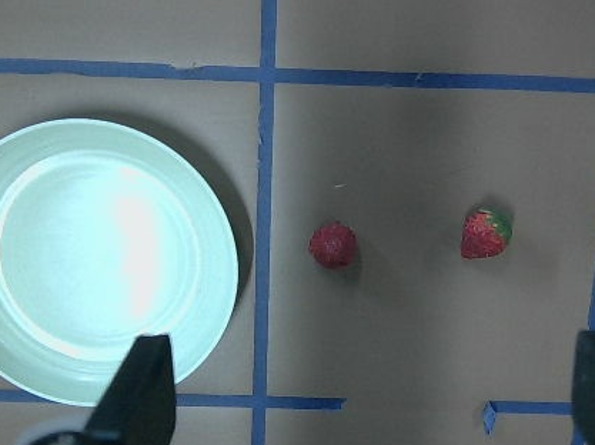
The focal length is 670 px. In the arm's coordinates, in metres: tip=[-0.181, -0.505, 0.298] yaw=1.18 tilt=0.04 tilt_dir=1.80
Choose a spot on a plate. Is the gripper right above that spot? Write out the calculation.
Plate: at (86, 238)
Going straight down, the gripper lands at: (335, 168)
Gap right in the image ≈ -0.170 m
Gap up in the image ≈ -0.045 m
Image right, in the arm's axes = (cos(yaw), sin(yaw)) = (cos(1.18), sin(1.18)) = (0.381, 0.925)
Image up, in the arm's axes = (-sin(yaw), cos(yaw)) = (-0.925, 0.381)
Move = gap right × image right + gap up × image up = -0.170 × (0.381, 0.925) + (-0.045) × (-0.925, 0.381) = (-0.023, -0.174) m
New position = tip + move = (-0.181, -0.505) + (-0.023, -0.174) = (-0.204, -0.679) m
Distance to move = √((-0.023)² + (-0.174)²) = 0.176 m
Lined up (within 0.02 m)? 0.176 ≥ 0.02, so no
